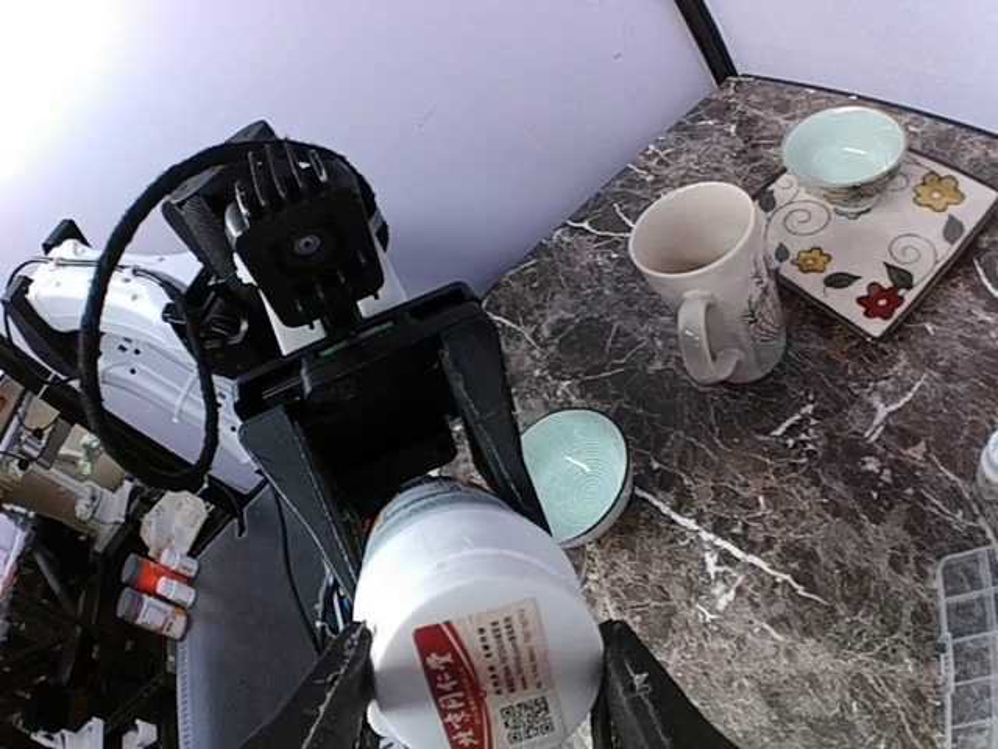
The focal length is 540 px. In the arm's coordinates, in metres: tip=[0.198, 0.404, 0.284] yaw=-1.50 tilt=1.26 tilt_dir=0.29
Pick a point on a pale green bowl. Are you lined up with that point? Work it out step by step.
Pale green bowl: pixel (577, 456)
Where the gripper would land, going straight down: (486, 647)
Offset right in the picture ≈ -0.077 m (as if seen from straight overhead; perspective puts the point's pixel right of the landing spot)
Offset up in the picture ≈ 0.205 m
Picture right, in the arm's axes = (cos(yaw), sin(yaw)) = (cos(-1.50), sin(-1.50)) = (0.071, -0.997)
Picture up, in the arm's axes = (-sin(yaw), cos(yaw)) = (0.997, 0.071)
Move = offset right × picture right + offset up × picture up = -0.077 × (0.071, -0.997) + 0.205 × (0.997, 0.071) = (0.199, 0.091) m
New position = tip + move = (0.198, 0.404) + (0.199, 0.091) = (0.397, 0.495) m
Length of the move = √(0.199² + 0.091²) = 0.219 m
Lined up (within 0.02 m)? 0.219 ≥ 0.02, so no
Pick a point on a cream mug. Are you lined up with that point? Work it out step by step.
Cream mug: pixel (697, 248)
Where the gripper would land, going straight down: (486, 647)
Offset right in the picture ≈ 0.071 m
Offset up in the picture ≈ 0.298 m
Picture right, in the arm's axes = (cos(yaw), sin(yaw)) = (cos(-1.50), sin(-1.50)) = (0.071, -0.997)
Picture up, in the arm's axes = (-sin(yaw), cos(yaw)) = (0.997, 0.071)
Move = offset right × picture right + offset up × picture up = 0.071 × (0.071, -0.997) + 0.298 × (0.997, 0.071) = (0.302, -0.050) m
New position = tip + move = (0.198, 0.404) + (0.302, -0.050) = (0.500, 0.354) m
Length of the move = √(0.302² + (-0.050)²) = 0.306 m
Lined up (within 0.02 m)? 0.306 ≥ 0.02, so no
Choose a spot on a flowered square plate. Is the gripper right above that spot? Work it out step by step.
Flowered square plate: pixel (867, 266)
Where the gripper would land, going straight down: (486, 647)
Offset right in the picture ≈ 0.205 m
Offset up in the picture ≈ 0.284 m
Picture right, in the arm's axes = (cos(yaw), sin(yaw)) = (cos(-1.50), sin(-1.50)) = (0.071, -0.997)
Picture up, in the arm's axes = (-sin(yaw), cos(yaw)) = (0.997, 0.071)
Move = offset right × picture right + offset up × picture up = 0.205 × (0.071, -0.997) + 0.284 × (0.997, 0.071) = (0.298, -0.184) m
New position = tip + move = (0.198, 0.404) + (0.298, -0.184) = (0.496, 0.220) m
Length of the move = √(0.298² + (-0.184)²) = 0.350 m
Lined up (within 0.02 m)? 0.350 ≥ 0.02, so no
